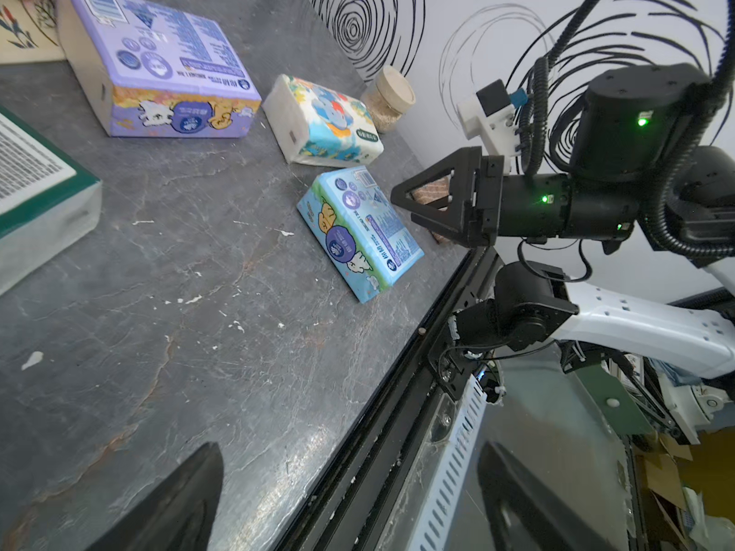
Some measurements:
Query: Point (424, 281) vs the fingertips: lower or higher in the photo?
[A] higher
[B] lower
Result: A
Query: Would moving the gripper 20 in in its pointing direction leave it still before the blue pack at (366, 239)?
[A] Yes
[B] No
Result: B
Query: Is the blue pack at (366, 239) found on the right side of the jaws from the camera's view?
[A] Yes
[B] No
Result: A
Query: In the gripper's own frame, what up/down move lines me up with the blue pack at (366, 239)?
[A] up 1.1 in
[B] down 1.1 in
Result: B
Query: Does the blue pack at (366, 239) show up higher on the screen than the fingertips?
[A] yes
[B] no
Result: A
